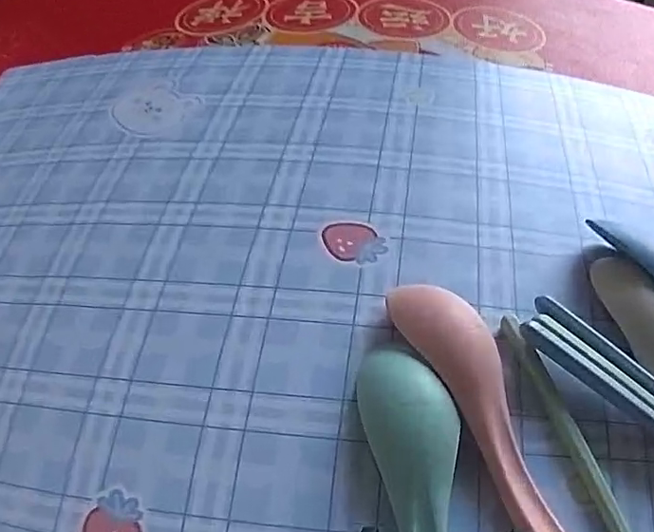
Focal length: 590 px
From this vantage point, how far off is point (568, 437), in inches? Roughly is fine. About 8 inches
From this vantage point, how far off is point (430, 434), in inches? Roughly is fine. About 7 inches
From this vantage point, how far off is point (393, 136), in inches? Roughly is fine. About 13 inches
